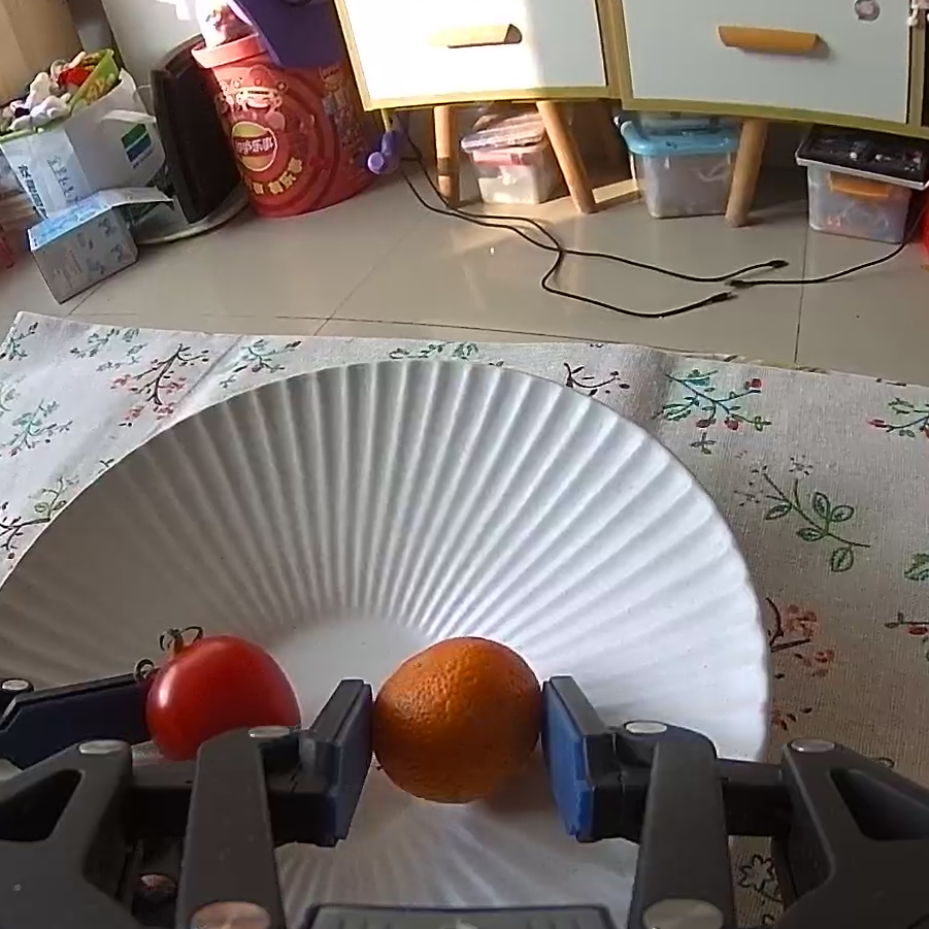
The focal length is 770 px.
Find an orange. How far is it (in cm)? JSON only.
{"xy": [458, 714], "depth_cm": 14.0}
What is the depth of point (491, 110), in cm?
105.1
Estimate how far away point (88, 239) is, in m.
1.250
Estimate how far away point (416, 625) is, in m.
0.212
